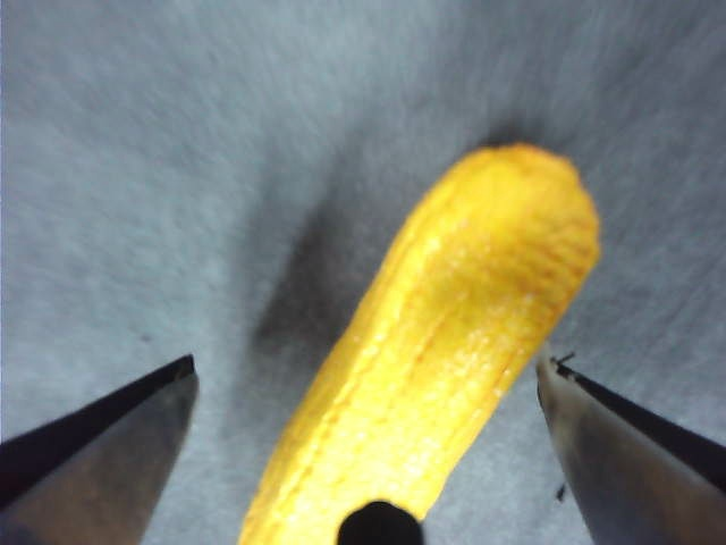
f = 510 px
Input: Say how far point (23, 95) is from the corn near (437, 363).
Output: around 13.7 centimeters
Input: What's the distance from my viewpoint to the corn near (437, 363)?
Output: around 11.3 centimeters
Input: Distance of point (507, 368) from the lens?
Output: around 11.5 centimeters
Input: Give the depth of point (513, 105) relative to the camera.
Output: around 14.2 centimeters
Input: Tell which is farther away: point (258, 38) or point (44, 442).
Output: point (258, 38)
